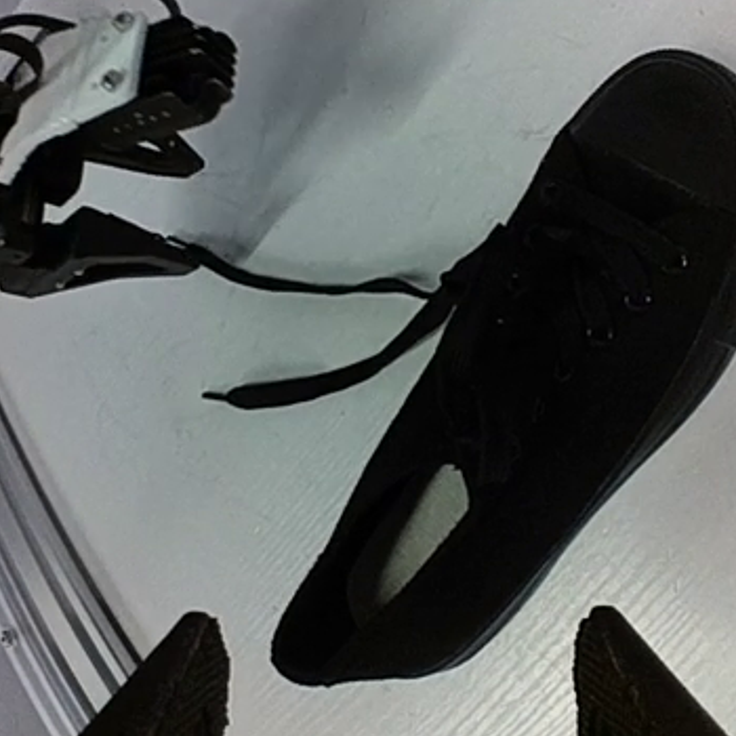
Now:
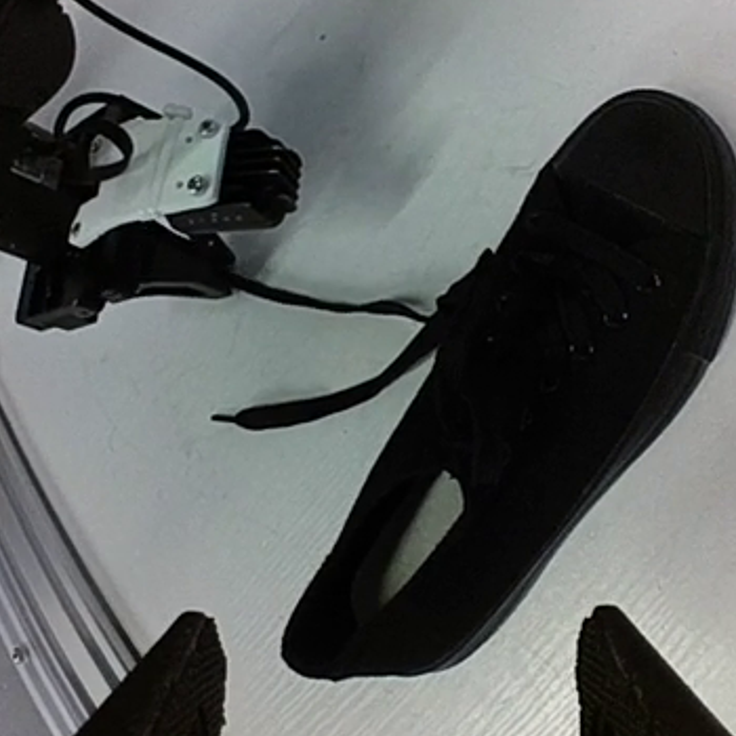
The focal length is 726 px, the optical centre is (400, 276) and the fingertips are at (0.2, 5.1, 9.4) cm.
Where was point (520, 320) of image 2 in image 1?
[534, 302]
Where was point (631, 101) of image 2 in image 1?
[657, 62]
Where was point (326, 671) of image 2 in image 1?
[320, 677]
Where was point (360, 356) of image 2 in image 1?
[359, 333]
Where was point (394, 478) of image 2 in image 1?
[393, 473]
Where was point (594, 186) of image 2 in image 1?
[615, 154]
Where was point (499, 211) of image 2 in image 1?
[510, 179]
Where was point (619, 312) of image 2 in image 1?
[641, 294]
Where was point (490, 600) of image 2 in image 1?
[495, 601]
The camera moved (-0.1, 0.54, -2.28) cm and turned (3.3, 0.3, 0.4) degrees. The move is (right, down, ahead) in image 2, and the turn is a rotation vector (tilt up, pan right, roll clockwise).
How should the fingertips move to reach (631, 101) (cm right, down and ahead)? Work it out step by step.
In image 1: (657, 62)
Lens distortion: too large to triangulate
Estimated depth ≈ 25.4 cm
Right of the camera ≈ 8.5 cm
Down from the camera ≈ -6.5 cm
From the fingertips = (right, down, depth) − fingertips = (8.5, -6.5, 25.4) − (0.2, 5.1, 9.4) = (8.3, -11.6, 16.0) cm
If I closed now, would that point be between the fingertips? no
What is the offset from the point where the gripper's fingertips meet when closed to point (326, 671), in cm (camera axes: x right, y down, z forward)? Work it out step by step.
In image 1: (320, 677)
Lens distortion: large, but it has little effect on this depth
With the camera's turn undone = (320, 677) rotated by (-3.3, -0.3, -0.4) degrees = (316, 734)
Parallax in y = 734 − 671 = 63 px
Pixels from centre = 734 − 276 = 458 px
Depth = (focal length × move down − pixels from centre × move ahead) ÷ parallax = (726 × 0.54 − 458 × (-2.28)) ÷ 63 = (392.04 − (-1044.24)) ÷ 63 = 1436.28 ÷ 63 = 22.8 cm
Right of the camera ≈ -2.6 cm
Down from the camera ≈ 13.9 cm
From the fingertips = (right, down, depth) − fingertips = (-2.6, 13.9, 22.8) − (0.2, 5.1, 9.4) = (-2.8, 8.8, 13.4) cm
If I closed now, would that point be between the fingertips? no
